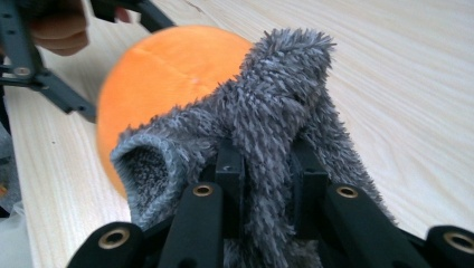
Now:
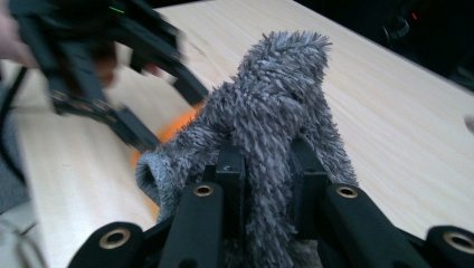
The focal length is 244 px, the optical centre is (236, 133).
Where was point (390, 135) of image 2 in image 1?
[442, 64]
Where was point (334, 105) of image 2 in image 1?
[361, 40]
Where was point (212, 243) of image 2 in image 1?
on the gripper
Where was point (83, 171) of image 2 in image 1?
[70, 145]
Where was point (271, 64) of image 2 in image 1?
moved
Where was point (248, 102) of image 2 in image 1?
moved
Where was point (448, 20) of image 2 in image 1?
out of view
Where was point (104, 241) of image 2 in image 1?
on the gripper
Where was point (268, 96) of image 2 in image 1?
moved
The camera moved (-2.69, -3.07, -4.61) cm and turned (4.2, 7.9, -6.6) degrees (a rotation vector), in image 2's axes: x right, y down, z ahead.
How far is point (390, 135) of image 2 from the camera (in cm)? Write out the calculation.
In image 1: (442, 64)
Lens distortion: small
Without the rotation = (442, 64) rotated by (-4.2, -7.9, 6.6) degrees = (393, 108)
Disparity in y = 108 - 135 = -27 px
Pixels from centre = 108 - 133 = -25 px
Depth = (focal length · move down - pixels from centre · move ahead) / disparity = (244 · (-3.07) - (-25) · (-4.61)) / (-27) = (-749.08 - 115.25) / (-27) = -864.33 / (-27) = 32.0 cm
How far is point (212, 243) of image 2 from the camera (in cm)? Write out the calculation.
In image 1: it moves with the camera, so can't triangulate
Depth by eye ≈ 5.0 cm
